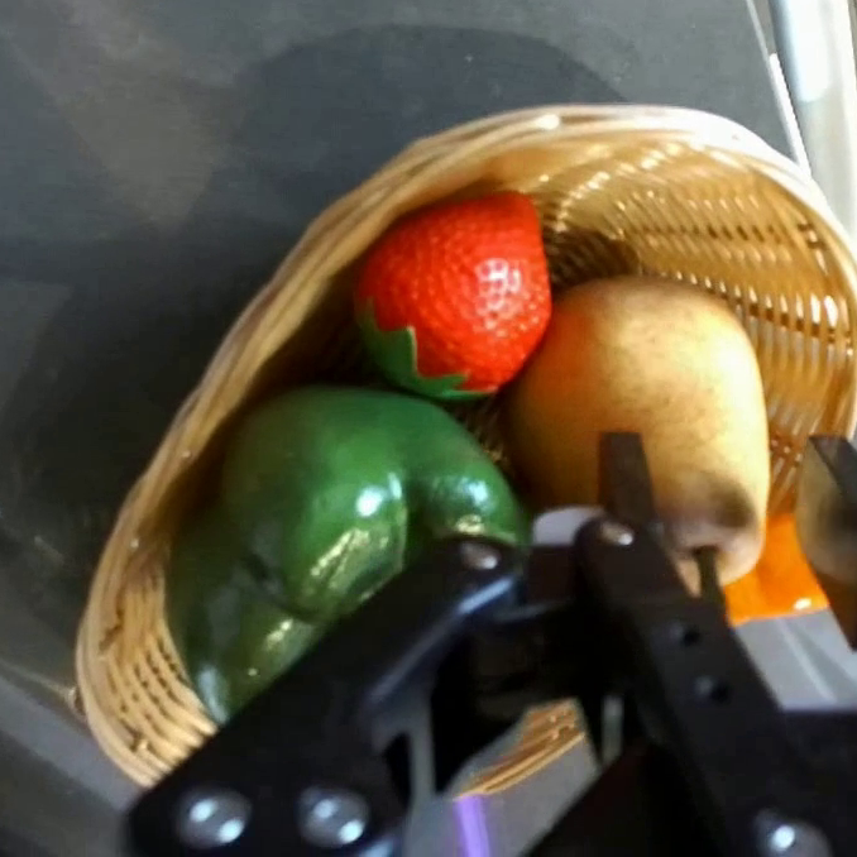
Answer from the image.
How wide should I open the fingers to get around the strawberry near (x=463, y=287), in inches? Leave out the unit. 1.7
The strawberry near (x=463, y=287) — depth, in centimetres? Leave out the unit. 19.0
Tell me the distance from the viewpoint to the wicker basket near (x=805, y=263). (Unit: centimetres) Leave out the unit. 20.5
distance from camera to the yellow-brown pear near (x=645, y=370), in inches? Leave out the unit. 7.7
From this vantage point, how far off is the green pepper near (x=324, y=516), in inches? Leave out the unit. 6.9
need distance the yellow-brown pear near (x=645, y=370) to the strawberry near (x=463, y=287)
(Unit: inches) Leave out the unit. 1.6
